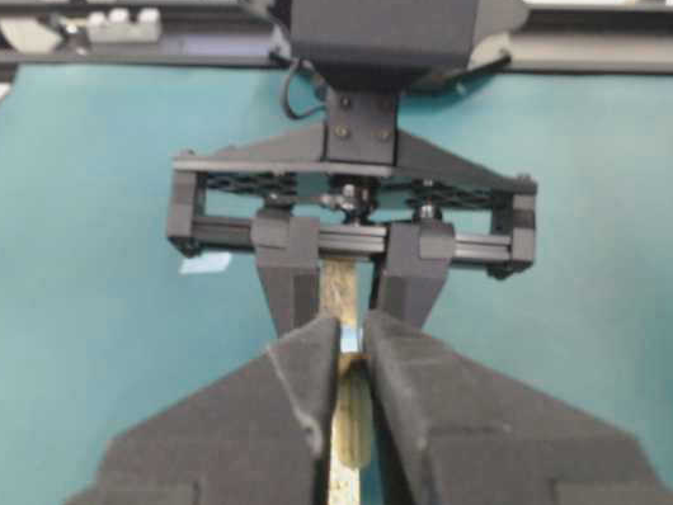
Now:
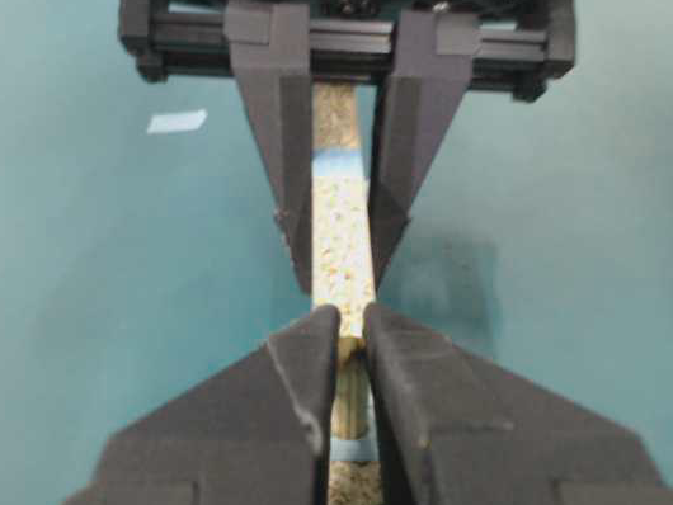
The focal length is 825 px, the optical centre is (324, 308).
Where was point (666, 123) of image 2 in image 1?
[607, 413]
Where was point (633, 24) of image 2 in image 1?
[586, 325]
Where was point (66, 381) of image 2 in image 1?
out of view
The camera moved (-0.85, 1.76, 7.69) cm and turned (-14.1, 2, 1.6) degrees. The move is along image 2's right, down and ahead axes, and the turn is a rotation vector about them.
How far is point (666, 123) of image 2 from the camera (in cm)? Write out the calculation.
In image 1: (607, 413)
Lens distortion: small
Without the rotation = (607, 413) rotated by (14.1, -2, -1.6) degrees = (575, 201)
Disparity in x = 575 - 666 = -91 px
Pixels from centre = 575 - 324 = 251 px
Depth = (focal length * move right - pixels from centre * move ahead) / disparity = (825 * (-0.85) - 251 * 7.69) / (-91) = (-701.25 - 1930.19) / (-91) = -2631.44 / (-91) = 28.9 cm
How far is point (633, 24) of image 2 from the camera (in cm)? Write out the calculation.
In image 1: (586, 325)
Lens distortion: small
Without the rotation = (586, 325) rotated by (14.1, -2, -1.6) degrees = (559, 113)
Disparity in y = 113 - 24 = 89 px
Pixels from centre = 113 - 308 = -195 px
Depth = (focal length * move down - pixels from centre * move ahead) / disparity = (825 * 1.76 - (-195) * 7.69) / 89 = (1452 - (-1499.55)) / 89 = 2951.55 / 89 = 33.2 cm
